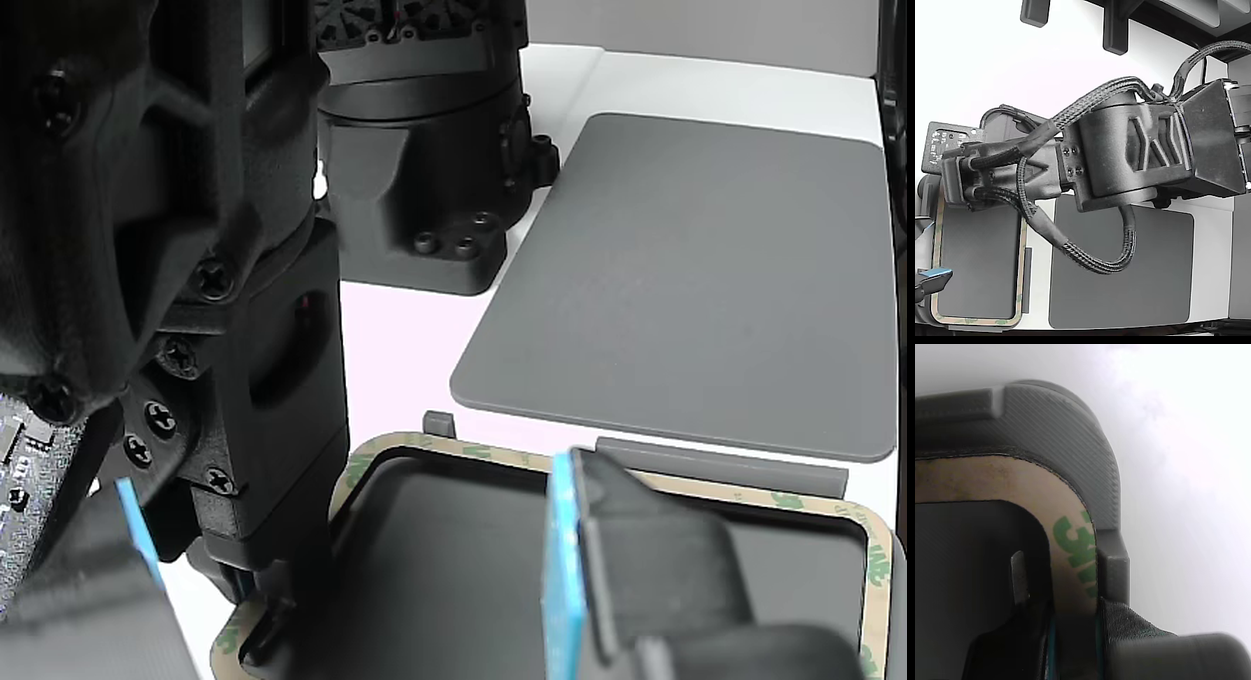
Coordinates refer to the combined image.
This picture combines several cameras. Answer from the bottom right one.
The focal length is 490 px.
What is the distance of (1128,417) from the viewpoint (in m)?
0.18

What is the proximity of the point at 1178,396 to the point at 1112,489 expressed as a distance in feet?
0.21

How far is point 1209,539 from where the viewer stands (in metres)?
0.20

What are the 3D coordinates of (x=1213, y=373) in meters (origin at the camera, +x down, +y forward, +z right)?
(-0.056, 0.181, 0.052)

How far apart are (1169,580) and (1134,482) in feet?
0.15

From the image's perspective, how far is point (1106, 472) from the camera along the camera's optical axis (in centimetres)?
13.8

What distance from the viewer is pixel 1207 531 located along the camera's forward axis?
0.20 metres

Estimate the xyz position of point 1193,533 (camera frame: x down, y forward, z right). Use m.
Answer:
(0.009, 0.200, 0.046)

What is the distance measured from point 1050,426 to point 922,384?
7.4cm

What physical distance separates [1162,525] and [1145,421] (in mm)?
44

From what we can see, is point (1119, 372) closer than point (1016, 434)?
No

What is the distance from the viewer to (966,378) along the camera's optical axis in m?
0.17

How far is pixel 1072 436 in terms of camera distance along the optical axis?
0.13m

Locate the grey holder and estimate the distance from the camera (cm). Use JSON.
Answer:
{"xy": [1081, 428], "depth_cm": 13.4}

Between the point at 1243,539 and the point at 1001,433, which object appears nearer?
the point at 1001,433

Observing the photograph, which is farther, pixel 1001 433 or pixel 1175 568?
pixel 1175 568

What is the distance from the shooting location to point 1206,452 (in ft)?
0.62

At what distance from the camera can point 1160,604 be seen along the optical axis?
8.24 inches
